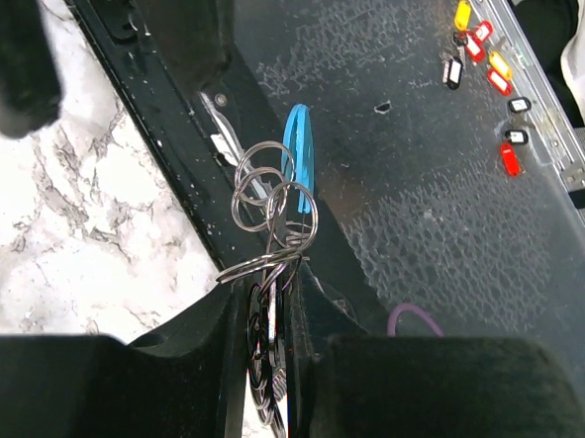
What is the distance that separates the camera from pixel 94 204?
1.046 ft

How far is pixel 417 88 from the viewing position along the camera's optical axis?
491mm

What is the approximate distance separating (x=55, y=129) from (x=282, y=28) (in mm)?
253

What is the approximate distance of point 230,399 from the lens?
80mm

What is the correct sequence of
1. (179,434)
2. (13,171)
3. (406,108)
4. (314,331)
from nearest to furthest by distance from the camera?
(179,434)
(314,331)
(13,171)
(406,108)

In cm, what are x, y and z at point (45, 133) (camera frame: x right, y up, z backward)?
(-20.3, 7.0, -31.4)

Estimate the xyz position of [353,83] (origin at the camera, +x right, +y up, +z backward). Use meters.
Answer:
(0.071, 0.158, -0.451)

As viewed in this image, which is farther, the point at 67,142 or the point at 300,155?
the point at 67,142

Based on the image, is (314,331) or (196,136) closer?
(314,331)

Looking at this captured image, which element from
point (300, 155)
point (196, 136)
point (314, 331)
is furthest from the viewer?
point (196, 136)

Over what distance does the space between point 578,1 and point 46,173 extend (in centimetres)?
104.1

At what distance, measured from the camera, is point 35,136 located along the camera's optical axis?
1.017 feet

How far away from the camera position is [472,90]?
533 millimetres

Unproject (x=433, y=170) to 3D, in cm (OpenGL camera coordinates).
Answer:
(17.3, 6.0, -47.7)

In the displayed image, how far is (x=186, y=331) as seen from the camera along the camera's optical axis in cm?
7.8

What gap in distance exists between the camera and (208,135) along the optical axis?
1.213 ft

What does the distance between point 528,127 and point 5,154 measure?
639mm

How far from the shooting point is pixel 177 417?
0.05m

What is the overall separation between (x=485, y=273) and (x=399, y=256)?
13.4 centimetres

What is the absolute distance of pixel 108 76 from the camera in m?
0.34

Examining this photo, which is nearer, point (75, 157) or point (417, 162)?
point (75, 157)

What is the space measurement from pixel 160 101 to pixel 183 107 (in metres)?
0.02

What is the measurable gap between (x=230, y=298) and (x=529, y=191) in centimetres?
56.8
